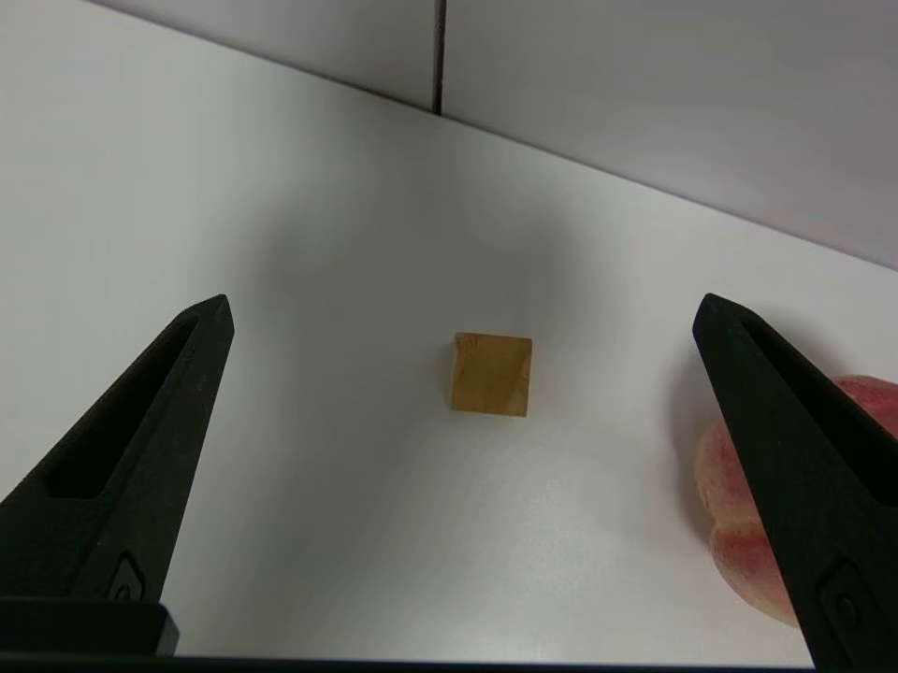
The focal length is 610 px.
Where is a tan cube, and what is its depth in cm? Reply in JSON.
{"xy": [491, 373], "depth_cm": 19.9}
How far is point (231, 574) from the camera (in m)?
0.22
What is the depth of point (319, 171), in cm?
23.7
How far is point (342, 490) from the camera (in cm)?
22.2
